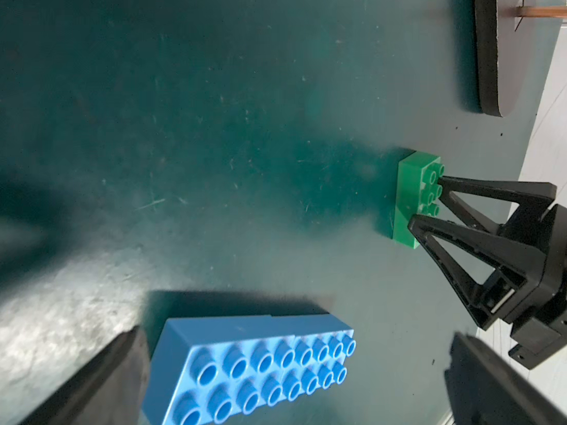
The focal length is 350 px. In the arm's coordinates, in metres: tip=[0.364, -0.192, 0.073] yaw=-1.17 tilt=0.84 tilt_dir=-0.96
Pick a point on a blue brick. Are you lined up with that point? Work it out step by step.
Blue brick: at (230, 366)
Where the gripper would land, going straight down: (185, 267)
Error right in the picture ~ 0.003 m
Error up in the picture ~ -0.035 m
Picture right, in the arm's axes = (cos(yaw), sin(yaw)) = (cos(-1.17), sin(-1.17)) = (0.390, -0.921)
Picture up, in the arm's axes = (-sin(yaw), cos(yaw)) = (0.921, 0.390)
Move = error right * picture right + error up * picture up = 0.003 * (0.390, -0.921) + (-0.035) * (0.921, 0.390) = (-0.031, -0.016) m
Goal = tip + move = (0.364, -0.192) + (-0.031, -0.016) = (0.333, -0.208) m
Length of the move = sqrt((-0.031)**2 + (-0.016)**2) = 0.035 m
Lined up (within 0.02 m)? 0.035 >= 0.02, so no
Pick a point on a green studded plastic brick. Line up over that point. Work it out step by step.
Green studded plastic brick: at (419, 170)
Where the gripper would land, going straight down: (185, 267)
Error right in the picture ~ 0.171 m
Error up in the picture ~ -0.003 m
Picture right, in the arm's axes = (cos(yaw), sin(yaw)) = (cos(-1.17), sin(-1.17)) = (0.390, -0.921)
Picture up, in the arm's axes = (-sin(yaw), cos(yaw)) = (0.921, 0.390)
Move = error right * picture right + error up * picture up = 0.171 * (0.390, -0.921) + (-0.003) * (0.921, 0.390) = (0.064, -0.159) m
Goal = tip + move = (0.364, -0.192) + (0.064, -0.159) = (0.428, -0.351) m
Length of the move = sqrt(0.064**2 + (-0.159)**2) = 0.171 m
Lined up before the move (within 0.02 m)? 0.171 >= 0.02, so no
